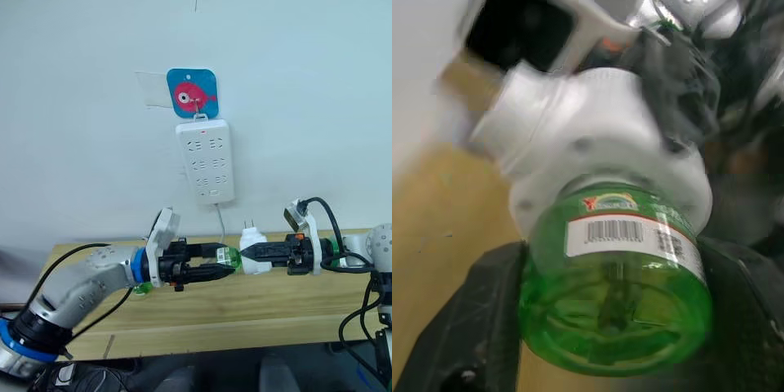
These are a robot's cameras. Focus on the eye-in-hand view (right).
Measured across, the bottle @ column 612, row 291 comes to 3.9 cm.
